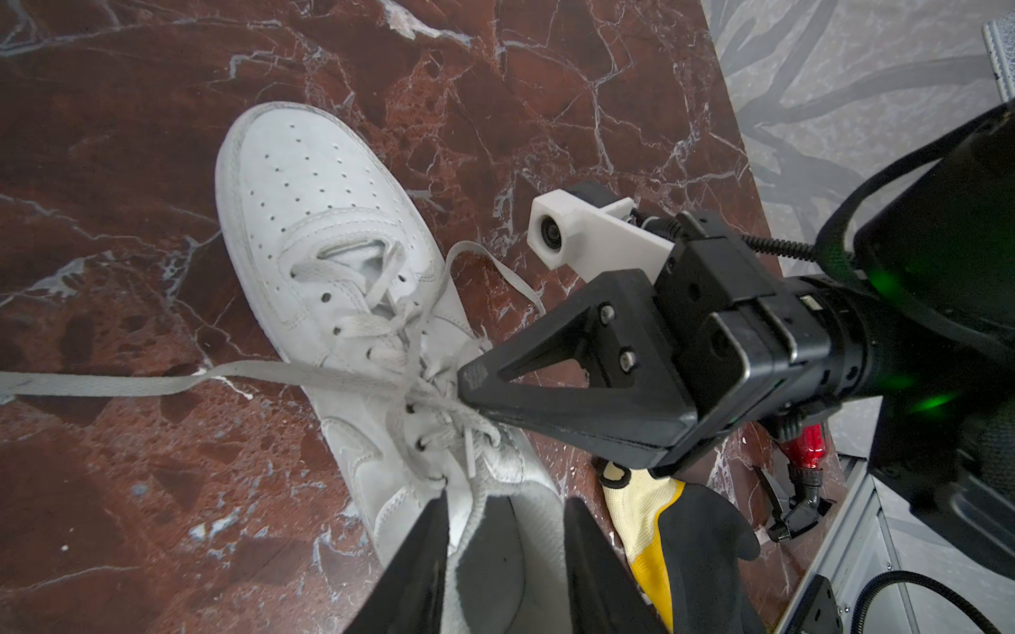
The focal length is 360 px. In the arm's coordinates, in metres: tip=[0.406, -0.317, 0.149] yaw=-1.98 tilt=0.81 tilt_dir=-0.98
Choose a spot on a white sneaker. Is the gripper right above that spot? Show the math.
White sneaker: at (354, 300)
Spot straight below the gripper: (460, 495)
Offset right in the picture ≈ -0.033 m
Offset up in the picture ≈ 0.064 m
Picture right, in the arm's axes = (cos(yaw), sin(yaw)) = (cos(-1.98), sin(-1.98)) = (-0.398, -0.917)
Picture up, in the arm's axes = (-sin(yaw), cos(yaw)) = (0.917, -0.398)
Move = offset right * picture right + offset up * picture up = -0.033 * (-0.398, -0.917) + 0.064 * (0.917, -0.398) = (0.072, 0.005) m
Target = tip + move = (0.406, -0.317) + (0.072, 0.005) = (0.478, -0.312) m
Distance to move = sqrt(0.072^2 + 0.005^2) = 0.072 m
Lined up (within 0.02 m)? 0.072 >= 0.02, so no
